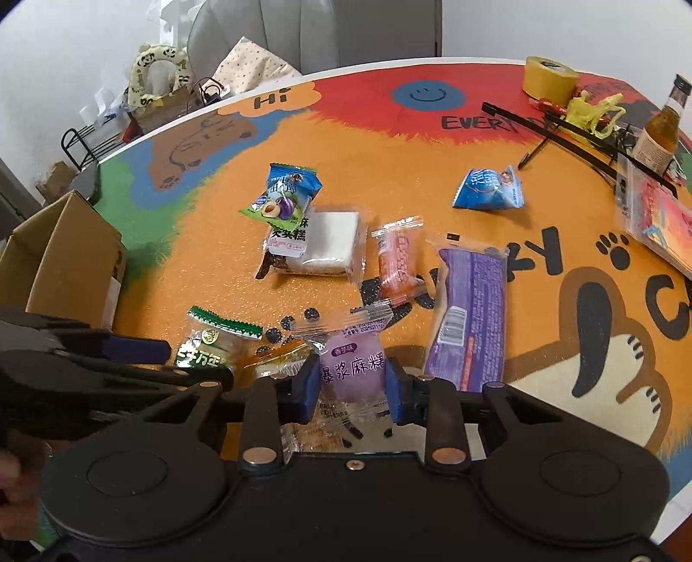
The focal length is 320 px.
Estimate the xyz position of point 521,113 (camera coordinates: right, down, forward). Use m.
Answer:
(0.213, -0.222, 0.329)

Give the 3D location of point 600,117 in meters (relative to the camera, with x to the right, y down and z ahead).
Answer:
(0.301, -0.208, 0.269)

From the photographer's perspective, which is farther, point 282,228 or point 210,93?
point 210,93

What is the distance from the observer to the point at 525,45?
2.566 feet

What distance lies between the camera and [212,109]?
425 mm

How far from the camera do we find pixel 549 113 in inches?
11.81

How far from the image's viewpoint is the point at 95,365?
0.096 m

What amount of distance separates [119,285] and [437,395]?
308 millimetres

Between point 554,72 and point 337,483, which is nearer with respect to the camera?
point 337,483

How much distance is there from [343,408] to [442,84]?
1.424ft

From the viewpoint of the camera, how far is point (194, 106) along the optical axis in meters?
1.369

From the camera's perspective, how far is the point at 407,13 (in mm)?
1337

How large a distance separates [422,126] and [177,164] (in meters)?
0.313

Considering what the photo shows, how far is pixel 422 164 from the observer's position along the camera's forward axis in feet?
0.962

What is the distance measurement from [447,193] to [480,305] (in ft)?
0.415

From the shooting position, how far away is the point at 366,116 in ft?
1.133

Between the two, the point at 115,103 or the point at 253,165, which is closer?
the point at 253,165
